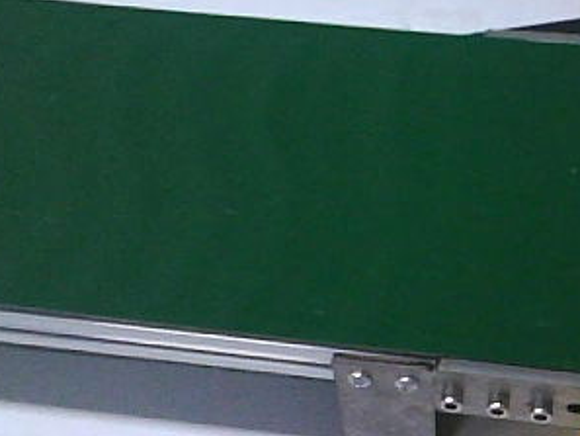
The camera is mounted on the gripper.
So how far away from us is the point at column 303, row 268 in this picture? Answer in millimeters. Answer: 327 millimeters
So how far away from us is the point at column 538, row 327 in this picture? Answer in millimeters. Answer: 302 millimeters
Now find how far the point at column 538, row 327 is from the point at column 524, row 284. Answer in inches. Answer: 0.7 inches
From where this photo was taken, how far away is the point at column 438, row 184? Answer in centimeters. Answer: 34.3 centimeters
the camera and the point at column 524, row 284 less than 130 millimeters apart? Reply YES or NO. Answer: NO
